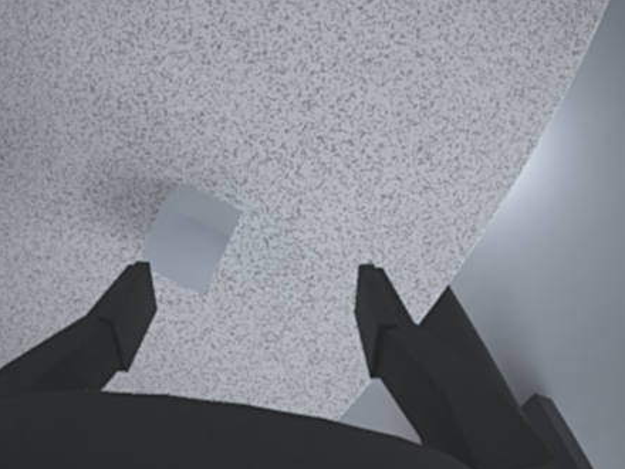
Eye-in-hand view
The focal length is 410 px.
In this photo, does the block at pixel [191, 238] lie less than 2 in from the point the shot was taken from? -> no
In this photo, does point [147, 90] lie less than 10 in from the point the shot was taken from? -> yes
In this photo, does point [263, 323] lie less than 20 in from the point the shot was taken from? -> yes
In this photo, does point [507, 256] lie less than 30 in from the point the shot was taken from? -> no
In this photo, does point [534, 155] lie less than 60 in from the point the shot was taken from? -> yes
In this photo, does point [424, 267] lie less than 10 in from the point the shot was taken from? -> yes
